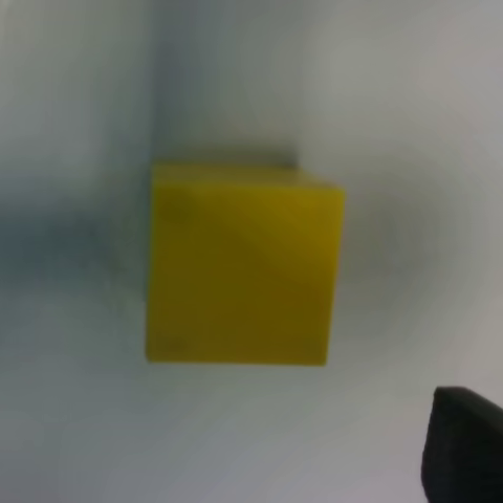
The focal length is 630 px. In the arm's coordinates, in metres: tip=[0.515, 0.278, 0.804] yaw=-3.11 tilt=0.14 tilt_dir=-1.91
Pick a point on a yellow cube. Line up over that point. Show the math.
Yellow cube: pixel (244, 275)
Spot straight below the gripper: (186, 376)
Gap right in the picture ≈ 0.013 m
Gap up in the picture ≈ 0.023 m
Picture right, in the arm's axes = (cos(yaw), sin(yaw)) = (cos(-3.11), sin(-3.11)) = (-1.000, -0.032)
Picture up, in the arm's axes = (-sin(yaw), cos(yaw)) = (0.032, -1.000)
Move = gap right × picture right + gap up × picture up = 0.013 × (-1.000, -0.032) + 0.023 × (0.032, -1.000) = (-0.012, -0.023) m
Goal = tip + move = (0.515, 0.278) + (-0.012, -0.023) = (0.503, 0.255) m
Length of the move = √((-0.012)² + (-0.023)²) = 0.026 m
Lined up before the move (within 0.02 m)? 0.026 ≥ 0.02, so no
